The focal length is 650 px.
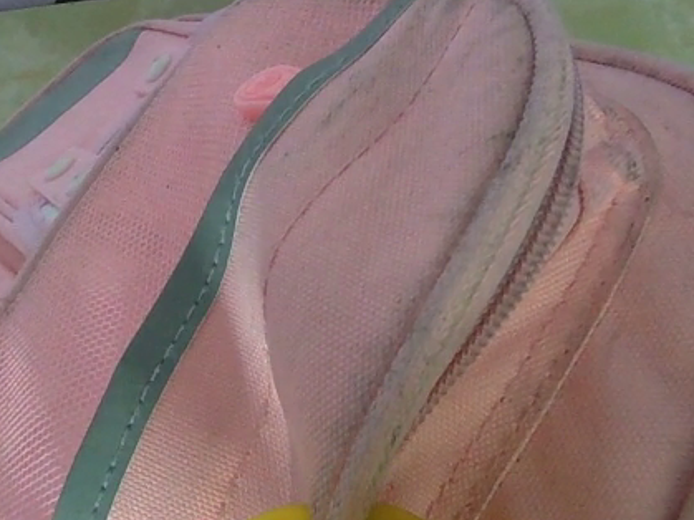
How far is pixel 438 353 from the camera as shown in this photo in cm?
8.5

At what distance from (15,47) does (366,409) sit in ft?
1.378

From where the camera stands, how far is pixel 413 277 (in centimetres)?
9.5

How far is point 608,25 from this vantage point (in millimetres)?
457

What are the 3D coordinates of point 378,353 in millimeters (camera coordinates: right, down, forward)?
(4, 13, 90)

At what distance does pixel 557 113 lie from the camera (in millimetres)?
97

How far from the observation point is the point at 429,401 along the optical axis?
85 mm

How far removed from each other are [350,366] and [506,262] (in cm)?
2.6

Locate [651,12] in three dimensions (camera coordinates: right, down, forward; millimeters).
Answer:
(211, -171, 465)

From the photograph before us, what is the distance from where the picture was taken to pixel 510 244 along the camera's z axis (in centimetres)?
8.9

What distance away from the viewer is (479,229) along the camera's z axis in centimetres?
9.1

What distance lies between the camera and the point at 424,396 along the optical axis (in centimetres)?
8.4

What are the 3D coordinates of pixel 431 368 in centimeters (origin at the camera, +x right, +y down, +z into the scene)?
(1.1, 1.4, 8.4)

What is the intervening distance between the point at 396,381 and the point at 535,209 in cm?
3.1

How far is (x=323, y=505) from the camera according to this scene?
0.081 m
